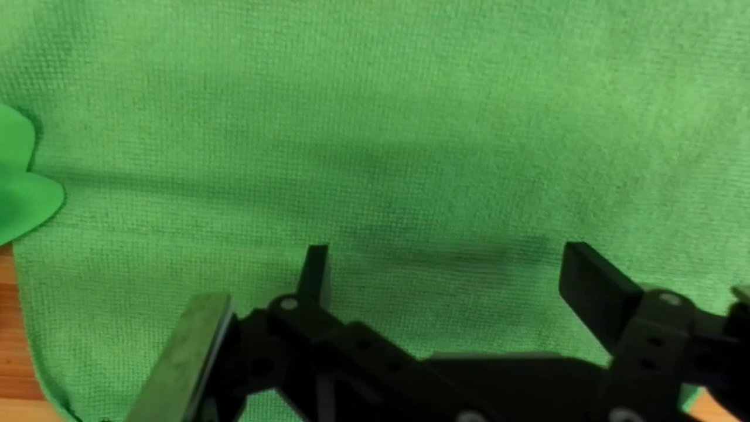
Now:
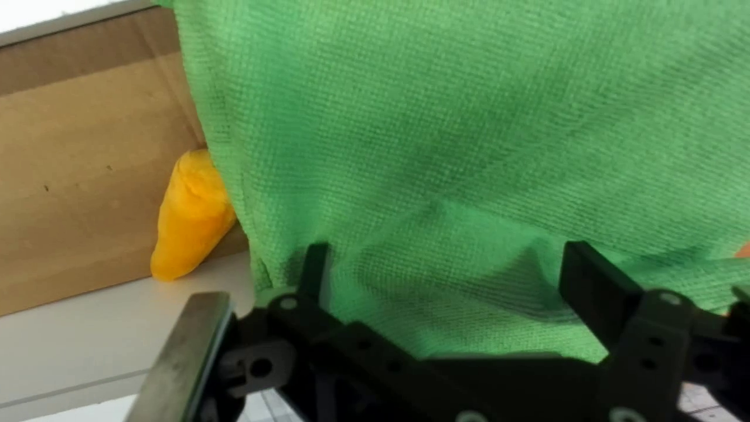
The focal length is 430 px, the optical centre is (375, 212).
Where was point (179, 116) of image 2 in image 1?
out of view
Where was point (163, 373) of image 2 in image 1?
on the gripper
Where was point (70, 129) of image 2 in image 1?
out of view
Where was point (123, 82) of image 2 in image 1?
out of view
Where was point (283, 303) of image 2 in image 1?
on the gripper
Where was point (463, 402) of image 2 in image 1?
on the gripper
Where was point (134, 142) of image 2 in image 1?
out of view
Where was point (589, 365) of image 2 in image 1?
on the gripper
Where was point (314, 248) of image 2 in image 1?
on the gripper
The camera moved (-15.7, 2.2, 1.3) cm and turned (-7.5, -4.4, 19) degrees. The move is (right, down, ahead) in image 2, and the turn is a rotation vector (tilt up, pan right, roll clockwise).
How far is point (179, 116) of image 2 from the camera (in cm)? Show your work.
In image 1: out of view, so can't triangulate
Depth by eye: about 24.2 cm
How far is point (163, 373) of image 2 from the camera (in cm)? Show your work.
In image 1: it moves with the camera, so can't triangulate
Depth by eye: about 8.8 cm
